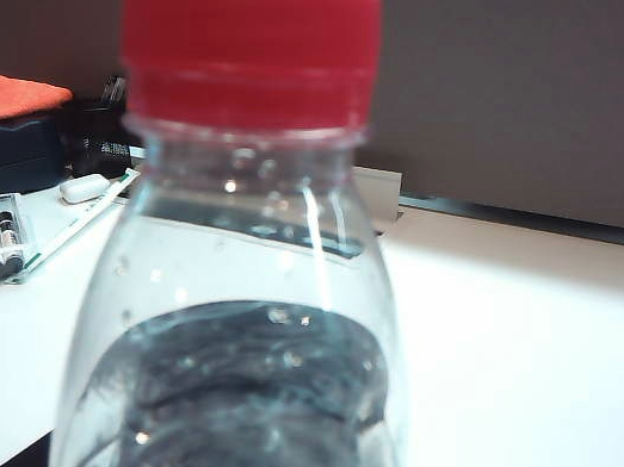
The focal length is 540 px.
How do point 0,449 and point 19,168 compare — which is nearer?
point 0,449

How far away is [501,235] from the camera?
58.2 centimetres

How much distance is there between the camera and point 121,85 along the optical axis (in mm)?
752

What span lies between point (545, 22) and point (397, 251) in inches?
9.63

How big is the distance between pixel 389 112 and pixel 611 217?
0.234 metres

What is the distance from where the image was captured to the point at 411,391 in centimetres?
35.2

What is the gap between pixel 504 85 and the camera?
513 millimetres

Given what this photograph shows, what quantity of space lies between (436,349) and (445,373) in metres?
0.027

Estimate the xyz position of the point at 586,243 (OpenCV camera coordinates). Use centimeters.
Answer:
(27.4, 1.0, 55.7)

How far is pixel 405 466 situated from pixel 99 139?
597mm

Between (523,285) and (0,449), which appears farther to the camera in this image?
(523,285)

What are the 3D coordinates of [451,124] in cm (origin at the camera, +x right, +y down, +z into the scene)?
(14.1, -11.1, 55.2)

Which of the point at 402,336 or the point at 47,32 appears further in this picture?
the point at 47,32

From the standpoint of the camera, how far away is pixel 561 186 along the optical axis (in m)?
0.524

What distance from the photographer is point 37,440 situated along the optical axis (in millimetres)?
309

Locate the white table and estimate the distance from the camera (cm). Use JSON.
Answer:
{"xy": [524, 336], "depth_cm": 40.9}

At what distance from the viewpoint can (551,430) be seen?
0.321 metres

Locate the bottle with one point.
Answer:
(242,290)

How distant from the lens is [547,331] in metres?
0.414
